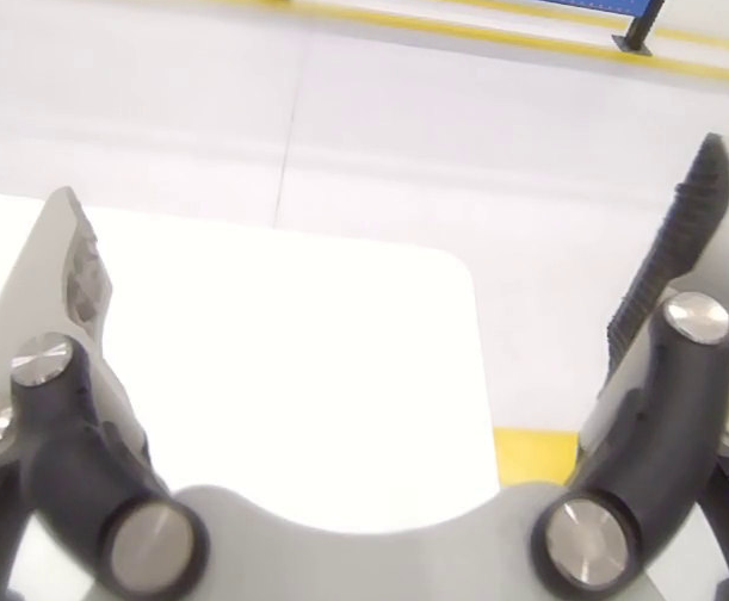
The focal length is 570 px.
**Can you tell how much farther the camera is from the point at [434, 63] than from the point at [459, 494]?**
138 cm

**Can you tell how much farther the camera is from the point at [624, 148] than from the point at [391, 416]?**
126 cm

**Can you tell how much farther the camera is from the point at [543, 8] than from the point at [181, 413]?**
162 cm

